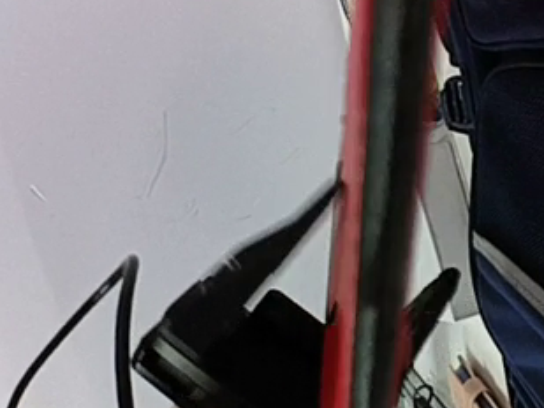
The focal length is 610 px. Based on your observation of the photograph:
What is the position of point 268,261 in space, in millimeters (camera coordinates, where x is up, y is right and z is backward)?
(-22, -1, -231)

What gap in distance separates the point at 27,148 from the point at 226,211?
0.29 metres

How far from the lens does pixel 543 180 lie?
236mm

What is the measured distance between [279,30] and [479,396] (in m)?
0.52

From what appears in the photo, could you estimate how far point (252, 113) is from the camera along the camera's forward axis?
0.80 metres

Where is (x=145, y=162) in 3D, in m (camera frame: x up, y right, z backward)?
(0.056, -0.169, -0.797)

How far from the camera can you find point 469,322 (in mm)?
562

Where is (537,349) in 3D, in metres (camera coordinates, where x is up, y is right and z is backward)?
(-0.066, 0.120, -0.251)

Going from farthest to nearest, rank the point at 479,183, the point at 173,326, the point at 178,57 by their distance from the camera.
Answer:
the point at 178,57 > the point at 479,183 > the point at 173,326

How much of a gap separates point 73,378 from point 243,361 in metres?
0.68

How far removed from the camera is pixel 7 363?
817 millimetres

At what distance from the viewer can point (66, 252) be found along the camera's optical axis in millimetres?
803

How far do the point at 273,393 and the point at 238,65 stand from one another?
0.62m

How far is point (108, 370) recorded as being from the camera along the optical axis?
82.2 centimetres

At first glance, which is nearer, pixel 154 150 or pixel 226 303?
pixel 226 303

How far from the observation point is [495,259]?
0.938 feet

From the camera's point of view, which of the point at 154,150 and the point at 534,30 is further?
the point at 154,150

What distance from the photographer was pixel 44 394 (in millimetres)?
825

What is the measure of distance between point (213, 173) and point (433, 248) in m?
0.40

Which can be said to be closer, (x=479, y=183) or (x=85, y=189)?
(x=479, y=183)

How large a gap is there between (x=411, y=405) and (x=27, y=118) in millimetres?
656

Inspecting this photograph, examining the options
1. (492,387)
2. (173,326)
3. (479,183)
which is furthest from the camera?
(492,387)

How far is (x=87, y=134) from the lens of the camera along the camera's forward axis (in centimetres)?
78.4
